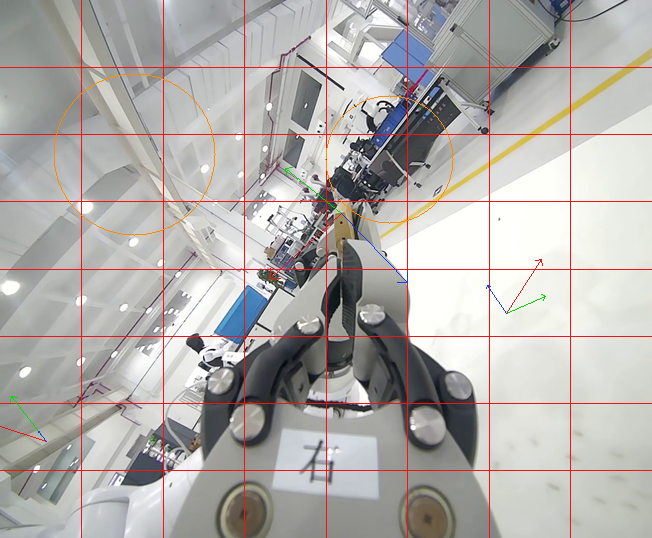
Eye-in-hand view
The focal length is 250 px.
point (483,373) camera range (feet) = 0.9
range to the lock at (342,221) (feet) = 0.6
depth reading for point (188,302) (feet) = 22.8
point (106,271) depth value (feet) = 16.2
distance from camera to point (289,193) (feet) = 24.4
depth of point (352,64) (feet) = 18.8
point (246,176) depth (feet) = 23.4
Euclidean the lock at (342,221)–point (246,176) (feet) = 25.1
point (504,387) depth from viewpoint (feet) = 0.8
